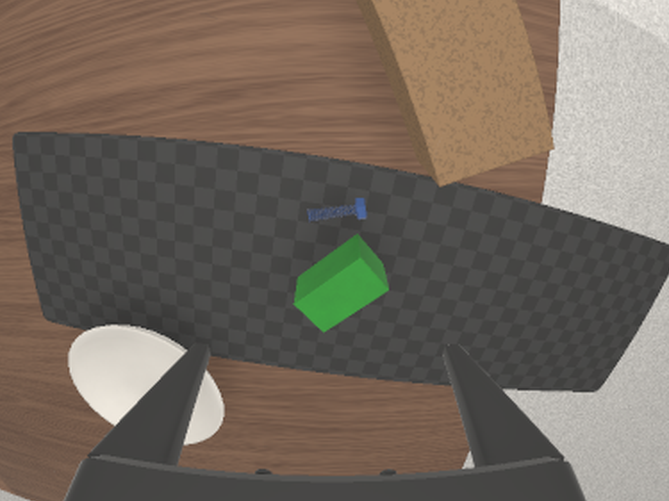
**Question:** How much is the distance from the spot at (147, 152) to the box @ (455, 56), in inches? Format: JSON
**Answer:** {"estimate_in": 9.4}

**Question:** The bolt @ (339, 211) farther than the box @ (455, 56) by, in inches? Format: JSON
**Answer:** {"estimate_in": 4.1}

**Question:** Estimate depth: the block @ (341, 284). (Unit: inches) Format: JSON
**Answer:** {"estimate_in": 11.6}

